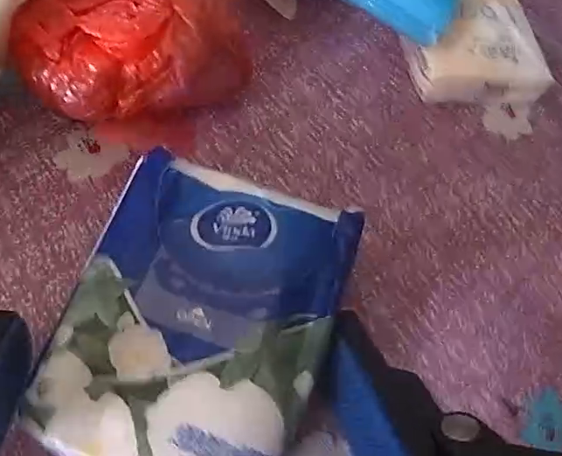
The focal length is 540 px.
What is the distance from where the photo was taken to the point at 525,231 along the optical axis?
0.154 meters

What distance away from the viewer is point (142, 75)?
0.419 feet

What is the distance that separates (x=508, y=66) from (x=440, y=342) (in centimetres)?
9.1

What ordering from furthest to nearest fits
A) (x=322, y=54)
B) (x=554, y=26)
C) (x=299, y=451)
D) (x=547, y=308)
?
(x=554, y=26)
(x=322, y=54)
(x=547, y=308)
(x=299, y=451)

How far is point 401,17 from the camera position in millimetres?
152

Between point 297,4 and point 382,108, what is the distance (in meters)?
0.051

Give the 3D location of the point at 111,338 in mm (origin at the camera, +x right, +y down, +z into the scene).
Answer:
(-34, 23, 105)

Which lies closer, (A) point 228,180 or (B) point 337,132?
(A) point 228,180

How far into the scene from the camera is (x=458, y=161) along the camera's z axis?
16.1 centimetres

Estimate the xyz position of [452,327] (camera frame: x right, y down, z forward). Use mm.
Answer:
(47, 27, 139)

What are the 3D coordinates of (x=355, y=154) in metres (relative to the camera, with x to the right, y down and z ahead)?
(0.022, -0.021, 0.157)

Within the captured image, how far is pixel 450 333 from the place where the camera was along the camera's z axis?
138 millimetres

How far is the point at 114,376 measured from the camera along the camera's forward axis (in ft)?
0.334

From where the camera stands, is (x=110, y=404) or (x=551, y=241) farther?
(x=551, y=241)

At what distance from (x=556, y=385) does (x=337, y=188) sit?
0.285 ft

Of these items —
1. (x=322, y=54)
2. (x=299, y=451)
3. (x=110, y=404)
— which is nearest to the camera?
(x=110, y=404)

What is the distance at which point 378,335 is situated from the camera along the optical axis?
0.135m

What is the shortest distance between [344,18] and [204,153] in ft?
0.252

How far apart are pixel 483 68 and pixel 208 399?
0.129 m

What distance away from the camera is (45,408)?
0.319 feet

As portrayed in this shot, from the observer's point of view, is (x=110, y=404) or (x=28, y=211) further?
(x=28, y=211)

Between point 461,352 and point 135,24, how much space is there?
12.1cm

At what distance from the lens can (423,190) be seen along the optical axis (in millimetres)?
155
